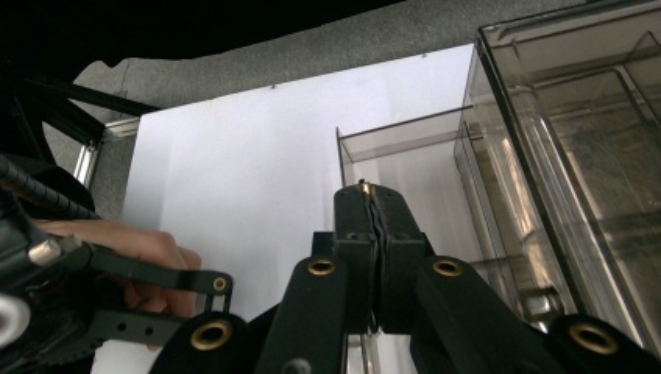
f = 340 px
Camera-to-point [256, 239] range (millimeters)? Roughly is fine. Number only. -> 237
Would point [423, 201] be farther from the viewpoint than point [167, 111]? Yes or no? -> No.
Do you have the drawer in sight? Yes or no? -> Yes.
